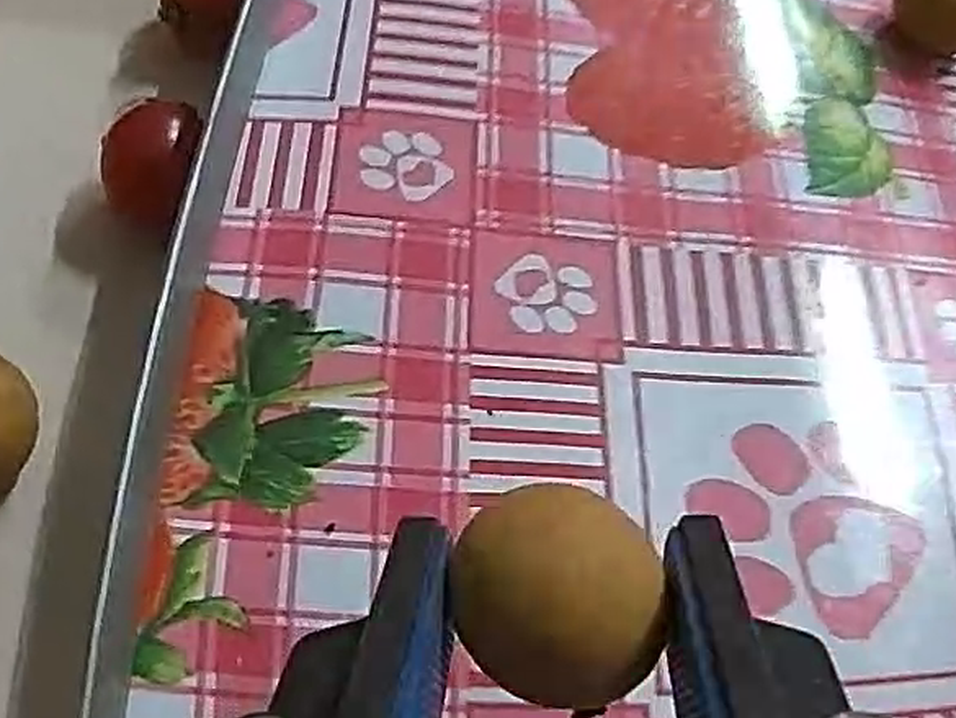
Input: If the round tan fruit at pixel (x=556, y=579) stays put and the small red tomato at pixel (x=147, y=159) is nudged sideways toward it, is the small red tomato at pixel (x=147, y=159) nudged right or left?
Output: Right.
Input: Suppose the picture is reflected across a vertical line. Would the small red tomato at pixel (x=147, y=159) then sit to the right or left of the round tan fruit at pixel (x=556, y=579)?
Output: Right.
